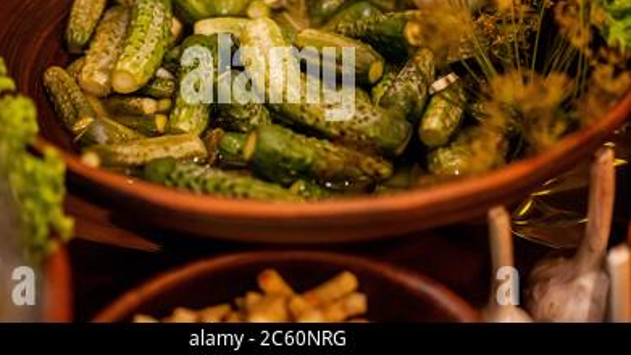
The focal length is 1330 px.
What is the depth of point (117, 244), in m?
0.866
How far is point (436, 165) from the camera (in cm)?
86.5
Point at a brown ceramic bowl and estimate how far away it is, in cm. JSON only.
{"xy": [300, 275], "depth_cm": 78.2}
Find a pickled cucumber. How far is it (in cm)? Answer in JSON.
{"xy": [144, 41], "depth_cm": 94.9}
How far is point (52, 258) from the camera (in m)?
0.716
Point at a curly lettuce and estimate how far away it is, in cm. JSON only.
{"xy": [18, 157], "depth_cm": 71.0}
